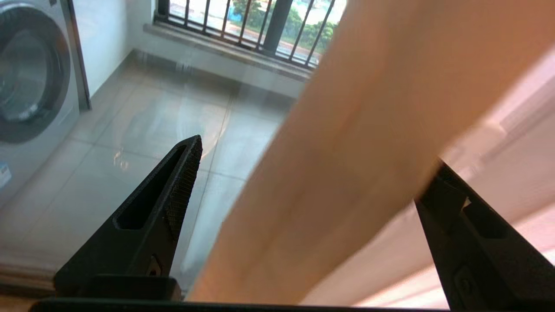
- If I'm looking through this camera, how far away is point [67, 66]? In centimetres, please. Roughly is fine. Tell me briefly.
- It's 110 cm away.
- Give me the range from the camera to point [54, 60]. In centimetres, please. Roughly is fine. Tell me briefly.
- Looks like 102 cm.
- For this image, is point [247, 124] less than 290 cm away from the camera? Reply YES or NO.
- YES
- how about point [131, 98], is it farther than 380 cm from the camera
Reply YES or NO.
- NO
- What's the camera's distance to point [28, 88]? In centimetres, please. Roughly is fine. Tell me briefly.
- Close to 94 cm.
